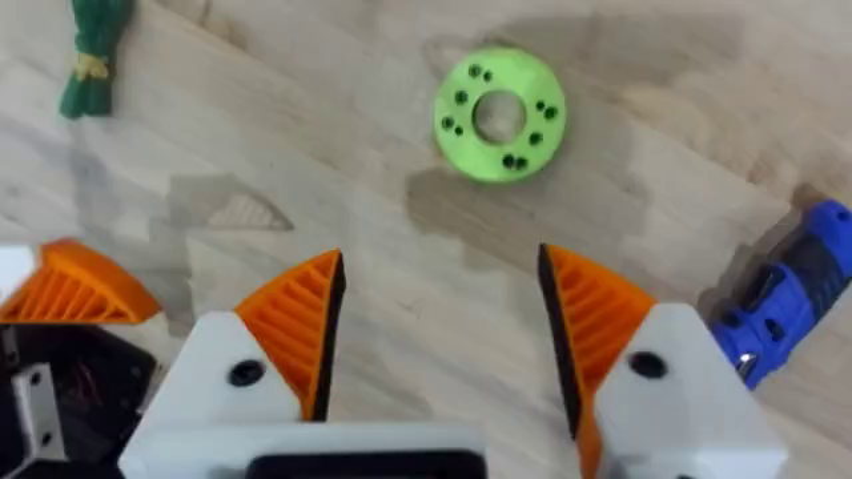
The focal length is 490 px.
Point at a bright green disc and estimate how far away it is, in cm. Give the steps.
Position in the image: (501, 68)
Endpoints: (501, 48), (501, 181)
Size in the image = 181 - 48 = 133 px
Real size ~ 8.7 cm
Distance = focal length * real size / size in the image = 490 * 8.7 / 133 = 32.1 cm
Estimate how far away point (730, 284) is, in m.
0.363
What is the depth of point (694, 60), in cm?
32.0
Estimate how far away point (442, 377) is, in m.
0.418
